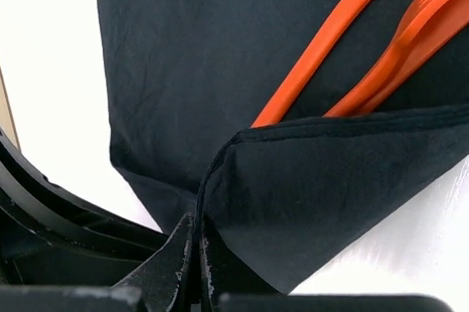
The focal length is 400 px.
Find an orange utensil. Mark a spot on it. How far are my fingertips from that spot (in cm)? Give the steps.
Where the fingertips would meet: pixel (195, 225), depth ≈ 14.9 cm
Orange utensil: pixel (453, 1), depth ≈ 11.8 cm
Forward = object depth - fingertip depth = 11.8 - 14.9 = -3.1 cm
Right of the fingertips ≈ 7.9 cm
Down from the fingertips ≈ -7.1 cm
Total distance = √(forward² + right² + down²) = √((-3.1)² + 7.9² + (-7.1)²) = 11.1 cm
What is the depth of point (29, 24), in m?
0.271
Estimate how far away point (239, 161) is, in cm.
16.8
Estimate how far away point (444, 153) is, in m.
0.127
